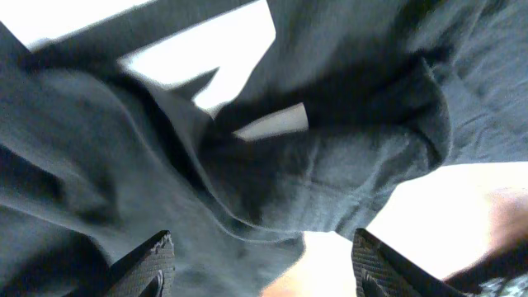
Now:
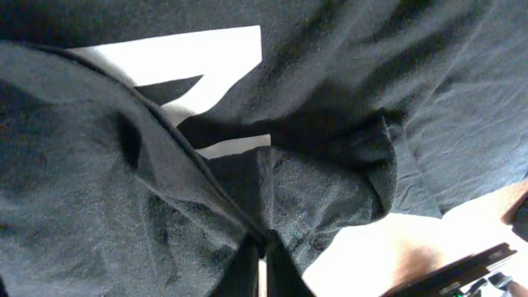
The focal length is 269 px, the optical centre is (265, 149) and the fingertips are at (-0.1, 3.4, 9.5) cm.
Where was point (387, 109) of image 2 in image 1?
[426, 48]
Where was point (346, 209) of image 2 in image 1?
[399, 164]
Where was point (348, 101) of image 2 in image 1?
[378, 51]
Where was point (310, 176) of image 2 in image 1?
[357, 146]
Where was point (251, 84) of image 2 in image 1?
[271, 59]
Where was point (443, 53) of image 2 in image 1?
out of view
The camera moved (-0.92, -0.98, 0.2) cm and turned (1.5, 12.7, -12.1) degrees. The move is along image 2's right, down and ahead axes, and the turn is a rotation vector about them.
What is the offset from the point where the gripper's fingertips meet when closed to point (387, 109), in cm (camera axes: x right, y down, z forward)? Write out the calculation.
Same point in image 1: (426, 48)
Lens distortion: small, but the shift is too small to rely on once the turn is undone
Depth ≈ 14.6 cm
Right of the camera = (x - centre x) × depth / focal length = (387 - 265) × 14.6 / 269 = 6.6 cm
Down from the camera = (y - centre y) × depth / focal length = (109 - 149) × 14.6 / 269 = -2.2 cm
From the fingertips = (right, down, depth) - fingertips = (6.6, -2.2, 14.6) - (-0.1, 3.4, 9.5) = (6.7, -5.6, 5.1) cm
Would the fingertips close on that exact spot? no
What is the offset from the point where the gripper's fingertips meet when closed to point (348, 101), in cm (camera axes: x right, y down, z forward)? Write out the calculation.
Same point in image 1: (378, 51)
Lens distortion: small
Without the rotation = (378, 51) rotated by (-1.5, -12.7, 12.1) degrees = (328, 83)
Parallax in x = 328 - 348 = -20 px
Pixels from centre = 328 - 265 = 63 px
Depth = (focal length × move right - pixels from centre × move ahead) / parallax = (269 × (-0.92) - 63 × 0.2) / (-20) = (-247.48 - 12.6) / (-20) = -260.08 / (-20) = 13.0 cm
Right of the camera = (x - centre x) × depth / focal length = (348 - 265) × 13.0 / 269 = 4.0 cm
Down from the camera = (y - centre y) × depth / focal length = (101 - 149) × 13.0 / 269 = -2.3 cm
From the fingertips = (right, down, depth) - fingertips = (4.0, -2.3, 13.0) - (-0.1, 3.4, 9.5) = (4.1, -5.7, 3.5) cm
Would the fingertips close on that exact spot? no
